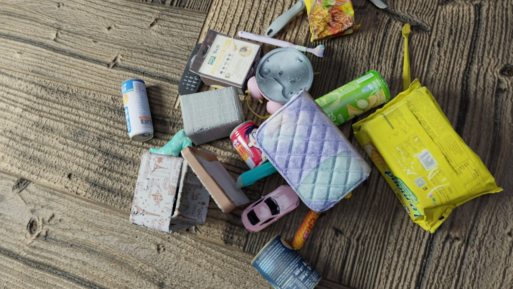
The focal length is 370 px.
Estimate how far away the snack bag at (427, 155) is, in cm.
67.2
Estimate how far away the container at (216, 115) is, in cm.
76.7
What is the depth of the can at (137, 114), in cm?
82.4
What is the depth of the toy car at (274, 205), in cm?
72.2
